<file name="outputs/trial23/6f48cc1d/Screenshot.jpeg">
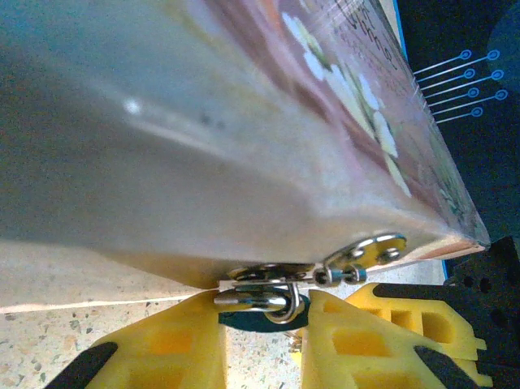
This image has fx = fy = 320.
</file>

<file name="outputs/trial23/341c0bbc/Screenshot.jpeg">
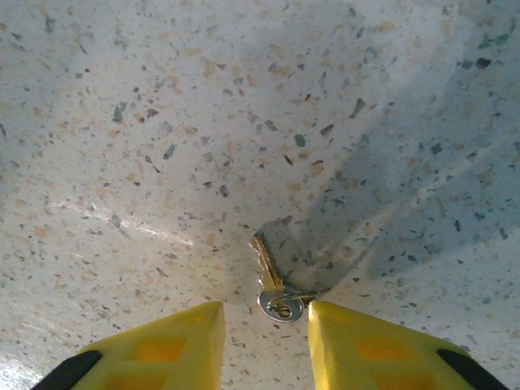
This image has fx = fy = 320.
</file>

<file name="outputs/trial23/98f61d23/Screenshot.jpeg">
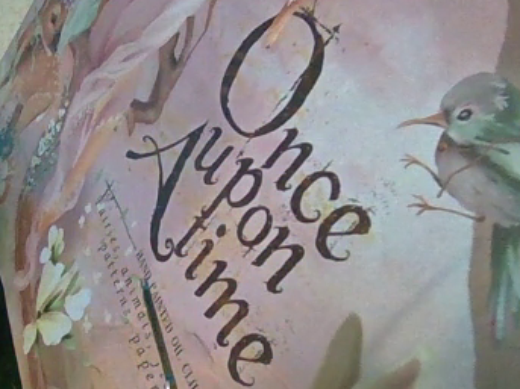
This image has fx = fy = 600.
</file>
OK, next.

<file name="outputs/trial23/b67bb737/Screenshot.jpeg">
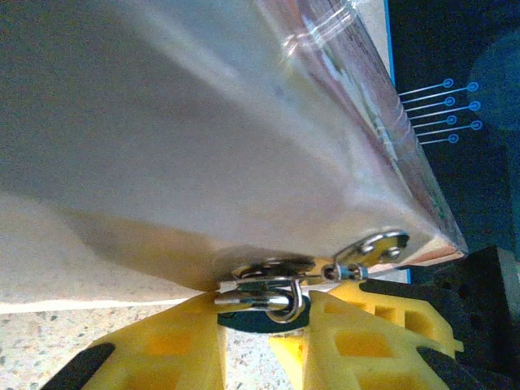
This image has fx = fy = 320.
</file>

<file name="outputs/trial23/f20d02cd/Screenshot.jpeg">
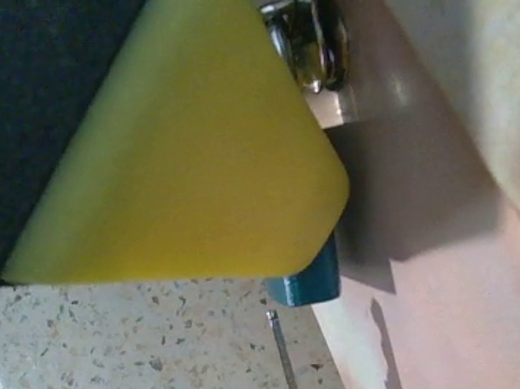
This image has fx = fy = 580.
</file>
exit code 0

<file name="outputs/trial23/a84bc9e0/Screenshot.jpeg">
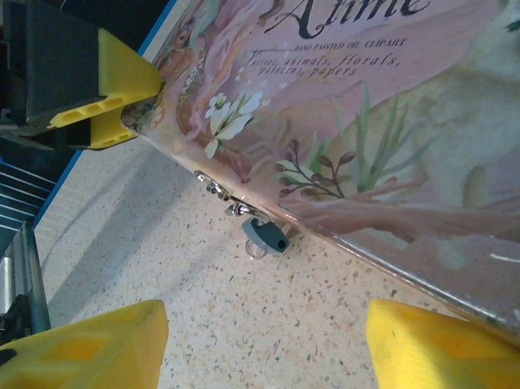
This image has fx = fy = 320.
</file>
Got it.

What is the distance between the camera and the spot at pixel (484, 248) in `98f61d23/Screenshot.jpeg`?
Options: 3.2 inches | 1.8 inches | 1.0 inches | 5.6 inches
3.2 inches

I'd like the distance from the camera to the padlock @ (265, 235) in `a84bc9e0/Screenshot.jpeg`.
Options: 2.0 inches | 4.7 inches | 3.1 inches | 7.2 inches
7.2 inches

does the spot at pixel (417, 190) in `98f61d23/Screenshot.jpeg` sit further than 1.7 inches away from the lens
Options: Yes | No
Yes

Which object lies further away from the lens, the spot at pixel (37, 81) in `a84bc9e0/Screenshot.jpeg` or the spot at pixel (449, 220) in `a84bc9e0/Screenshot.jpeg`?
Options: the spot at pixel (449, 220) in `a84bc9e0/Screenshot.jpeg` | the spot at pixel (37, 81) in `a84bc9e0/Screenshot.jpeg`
the spot at pixel (37, 81) in `a84bc9e0/Screenshot.jpeg`

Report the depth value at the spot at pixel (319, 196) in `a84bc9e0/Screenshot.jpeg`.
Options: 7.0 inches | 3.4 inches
3.4 inches

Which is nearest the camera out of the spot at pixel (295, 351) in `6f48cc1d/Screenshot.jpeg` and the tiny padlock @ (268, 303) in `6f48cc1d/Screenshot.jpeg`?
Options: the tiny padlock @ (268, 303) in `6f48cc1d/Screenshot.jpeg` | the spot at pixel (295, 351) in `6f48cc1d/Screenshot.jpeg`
the tiny padlock @ (268, 303) in `6f48cc1d/Screenshot.jpeg`

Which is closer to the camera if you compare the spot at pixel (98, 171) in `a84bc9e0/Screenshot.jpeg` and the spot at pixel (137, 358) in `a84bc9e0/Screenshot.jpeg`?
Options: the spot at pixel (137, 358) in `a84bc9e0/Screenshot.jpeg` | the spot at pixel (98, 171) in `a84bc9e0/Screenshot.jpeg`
the spot at pixel (137, 358) in `a84bc9e0/Screenshot.jpeg`

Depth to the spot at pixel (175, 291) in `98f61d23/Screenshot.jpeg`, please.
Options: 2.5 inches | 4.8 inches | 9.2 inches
4.8 inches

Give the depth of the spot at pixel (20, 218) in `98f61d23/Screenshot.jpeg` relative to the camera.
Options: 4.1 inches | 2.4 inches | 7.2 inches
7.2 inches

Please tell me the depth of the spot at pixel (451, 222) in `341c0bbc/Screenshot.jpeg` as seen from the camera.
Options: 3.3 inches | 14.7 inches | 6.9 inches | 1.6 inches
3.3 inches

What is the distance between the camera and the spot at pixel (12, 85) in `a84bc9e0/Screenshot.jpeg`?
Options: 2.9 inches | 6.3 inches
6.3 inches

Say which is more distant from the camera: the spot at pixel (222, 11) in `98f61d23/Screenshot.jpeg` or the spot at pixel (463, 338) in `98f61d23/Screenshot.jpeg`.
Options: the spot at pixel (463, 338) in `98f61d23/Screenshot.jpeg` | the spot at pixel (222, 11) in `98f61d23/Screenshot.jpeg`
the spot at pixel (222, 11) in `98f61d23/Screenshot.jpeg`

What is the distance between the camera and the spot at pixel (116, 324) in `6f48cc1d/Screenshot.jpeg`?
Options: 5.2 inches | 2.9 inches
5.2 inches

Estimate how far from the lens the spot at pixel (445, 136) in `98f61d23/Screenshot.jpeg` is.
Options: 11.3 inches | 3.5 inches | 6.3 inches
3.5 inches

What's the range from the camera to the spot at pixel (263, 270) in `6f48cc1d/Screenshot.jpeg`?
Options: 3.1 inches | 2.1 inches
3.1 inches

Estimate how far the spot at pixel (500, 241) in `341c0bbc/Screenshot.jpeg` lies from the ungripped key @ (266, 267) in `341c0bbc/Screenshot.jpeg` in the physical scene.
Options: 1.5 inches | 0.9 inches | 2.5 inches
2.5 inches

